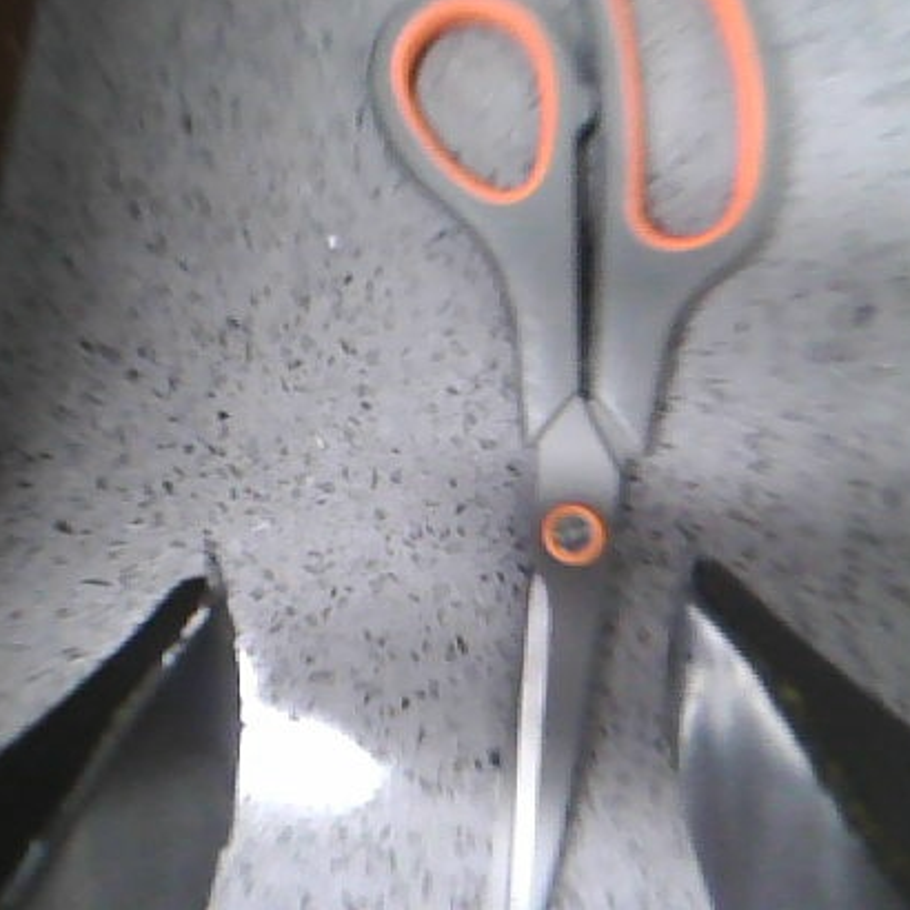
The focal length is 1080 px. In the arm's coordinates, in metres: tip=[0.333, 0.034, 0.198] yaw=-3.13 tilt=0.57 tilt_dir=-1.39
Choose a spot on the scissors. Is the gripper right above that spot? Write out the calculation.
Scissors: at (584, 269)
Spot straight below the gripper: (504, 615)
Gap right in the picture ≈ 0.019 m
Gap up in the picture ≈ 0.065 m
Picture right, in the arm's axes = (cos(yaw), sin(yaw)) = (cos(-3.13), sin(-3.13)) = (-1.000, -0.012)
Picture up, in the arm's axes = (-sin(yaw), cos(yaw)) = (0.012, -1.000)
Move = gap right × picture right + gap up × picture up = 0.019 × (-1.000, -0.012) + 0.065 × (0.012, -1.000) = (-0.018, -0.065) m
Target = tip + move = (0.333, 0.034) + (-0.018, -0.065) = (0.315, -0.031) m
Length of the move = √((-0.018)² + (-0.065)²) = 0.067 m
Lined up (within 0.02 m)? 0.067 ≥ 0.02, so no
